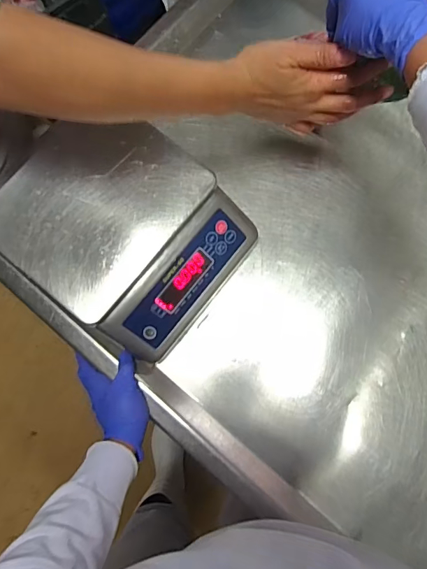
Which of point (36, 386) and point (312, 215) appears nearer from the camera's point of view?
point (312, 215)

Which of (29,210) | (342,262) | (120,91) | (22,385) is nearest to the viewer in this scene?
(120,91)

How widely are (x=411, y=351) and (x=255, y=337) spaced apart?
1.325 feet

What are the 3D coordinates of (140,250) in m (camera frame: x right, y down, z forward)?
(-0.082, -0.039, 0.503)

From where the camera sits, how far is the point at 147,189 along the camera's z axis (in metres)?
0.505

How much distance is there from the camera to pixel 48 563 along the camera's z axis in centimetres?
38.9

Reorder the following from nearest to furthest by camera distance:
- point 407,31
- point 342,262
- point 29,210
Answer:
point 407,31 → point 29,210 → point 342,262

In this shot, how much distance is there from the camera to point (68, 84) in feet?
1.187

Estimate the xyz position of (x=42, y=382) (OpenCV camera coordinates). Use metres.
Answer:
(-0.518, 0.294, 1.375)

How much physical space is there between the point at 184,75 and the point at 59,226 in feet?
0.714

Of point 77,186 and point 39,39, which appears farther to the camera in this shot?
point 77,186

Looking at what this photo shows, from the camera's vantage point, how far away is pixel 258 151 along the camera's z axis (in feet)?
2.056

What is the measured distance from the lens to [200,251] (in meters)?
0.545

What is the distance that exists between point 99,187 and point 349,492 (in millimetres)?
483

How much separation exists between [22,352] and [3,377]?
8.8 cm

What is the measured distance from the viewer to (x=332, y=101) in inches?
17.50

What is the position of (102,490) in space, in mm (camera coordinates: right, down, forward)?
(-115, 214, 472)

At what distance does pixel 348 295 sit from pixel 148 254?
0.887 ft

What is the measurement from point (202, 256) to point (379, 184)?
27.5 cm

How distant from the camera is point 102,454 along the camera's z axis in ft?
1.611

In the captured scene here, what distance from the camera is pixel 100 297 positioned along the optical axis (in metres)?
0.493

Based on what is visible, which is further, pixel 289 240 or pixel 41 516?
pixel 289 240

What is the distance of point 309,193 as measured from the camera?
0.608 meters
